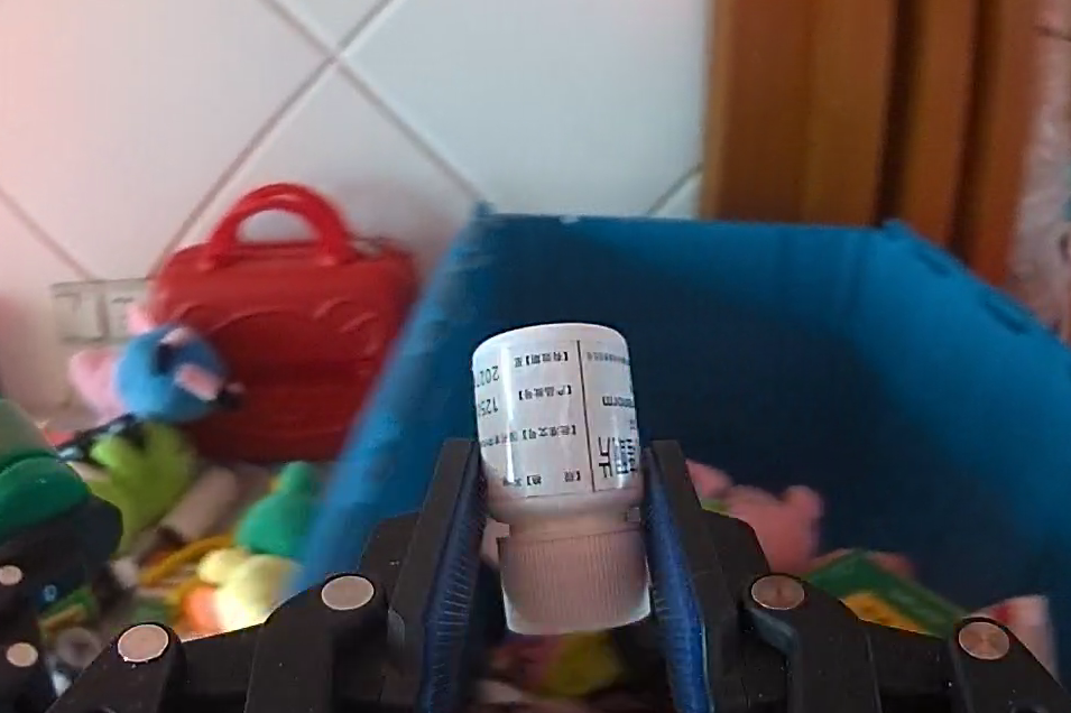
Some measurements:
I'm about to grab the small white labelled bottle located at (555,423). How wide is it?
0.026 meters
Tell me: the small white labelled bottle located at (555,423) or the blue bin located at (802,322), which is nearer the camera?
The small white labelled bottle
